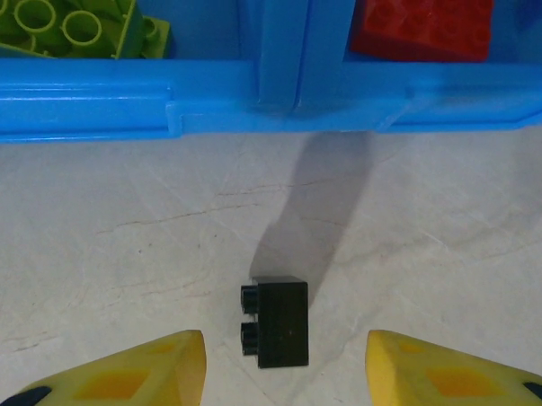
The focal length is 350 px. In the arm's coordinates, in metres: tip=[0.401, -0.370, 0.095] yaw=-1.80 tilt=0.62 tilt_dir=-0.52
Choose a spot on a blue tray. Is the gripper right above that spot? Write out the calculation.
Blue tray: at (270, 90)
Where the gripper would land: (264, 326)
Error right in the picture ≈ -0.001 m
Error up in the picture ≈ 0.077 m
Picture right, in the arm's axes = (cos(yaw), sin(yaw)) = (cos(-1.80), sin(-1.80)) = (-0.227, -0.974)
Picture up, in the arm's axes = (-sin(yaw), cos(yaw)) = (0.974, -0.227)
Move = error right · picture right + error up · picture up = -0.001 · (-0.227, -0.974) + 0.077 · (0.974, -0.227) = (0.075, -0.017) m
Goal = tip + move = (0.401, -0.370) + (0.075, -0.017) = (0.476, -0.387) m
Length of the move = √(0.075² + (-0.017)²) = 0.077 m
Lined up (within 0.02 m)? 0.077 ≥ 0.02, so no
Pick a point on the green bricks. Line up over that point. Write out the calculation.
Green bricks: at (75, 22)
Where the gripper would land: (264, 326)
Error right in the picture ≈ -0.069 m
Error up in the picture ≈ 0.110 m
Picture right, in the arm's axes = (cos(yaw), sin(yaw)) = (cos(-1.80), sin(-1.80)) = (-0.227, -0.974)
Picture up, in the arm's axes = (-sin(yaw), cos(yaw)) = (0.974, -0.227)
Move = error right · picture right + error up · picture up = -0.069 · (-0.227, -0.974) + 0.110 · (0.974, -0.227) = (0.123, 0.042) m
Goal = tip + move = (0.401, -0.370) + (0.123, 0.042) = (0.524, -0.328) m
Length of the move = √(0.123² + 0.042²) = 0.130 m
Lined up before moving (within 0.02 m)? 0.130 ≥ 0.02, so no
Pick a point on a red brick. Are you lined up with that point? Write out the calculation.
Red brick: at (423, 26)
Where the gripper would land: (264, 326)
Error right in the picture ≈ 0.078 m
Error up in the picture ≈ 0.133 m
Picture right, in the arm's axes = (cos(yaw), sin(yaw)) = (cos(-1.80), sin(-1.80)) = (-0.227, -0.974)
Picture up, in the arm's axes = (-sin(yaw), cos(yaw)) = (0.974, -0.227)
Move = error right · picture right + error up · picture up = 0.078 · (-0.227, -0.974) + 0.133 · (0.974, -0.227) = (0.112, -0.106) m
Goal = tip + move = (0.401, -0.370) + (0.112, -0.106) = (0.513, -0.476) m
Length of the move = √(0.112² + (-0.106)²) = 0.154 m
Lined up (within 0.02 m)? 0.154 ≥ 0.02, so no
